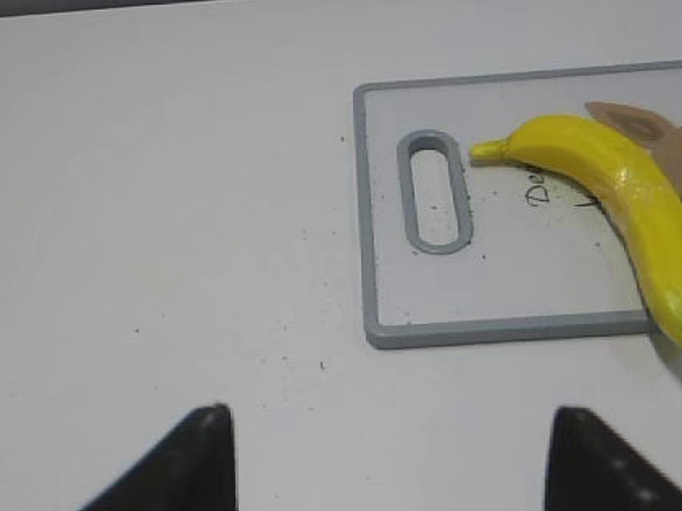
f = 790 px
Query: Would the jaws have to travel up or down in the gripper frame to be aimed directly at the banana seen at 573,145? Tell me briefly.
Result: You'd move down.
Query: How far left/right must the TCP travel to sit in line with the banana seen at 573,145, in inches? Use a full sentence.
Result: Seen from the wrist camera, the banana seen at 573,145 is offset from the fingertips by 4.6 inches right.
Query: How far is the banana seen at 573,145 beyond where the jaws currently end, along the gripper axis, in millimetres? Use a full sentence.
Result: Counting only the direction the gripper points, the banana seen at 573,145 is ahead of the jaw tips by 375 millimetres.
